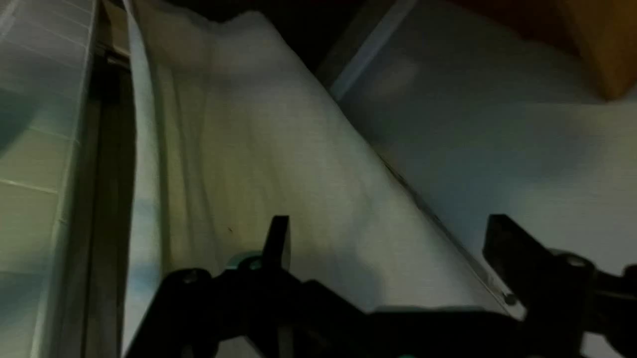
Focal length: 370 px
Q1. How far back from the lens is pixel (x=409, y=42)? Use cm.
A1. 132.2 centimeters

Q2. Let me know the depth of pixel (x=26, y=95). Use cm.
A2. 50.8 centimeters

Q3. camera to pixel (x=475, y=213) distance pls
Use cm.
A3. 88.2 centimeters

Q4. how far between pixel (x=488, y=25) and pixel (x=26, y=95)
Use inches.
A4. 43.8 inches

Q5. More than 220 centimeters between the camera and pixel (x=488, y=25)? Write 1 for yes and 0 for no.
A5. 0

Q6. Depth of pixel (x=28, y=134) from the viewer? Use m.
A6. 0.449 meters

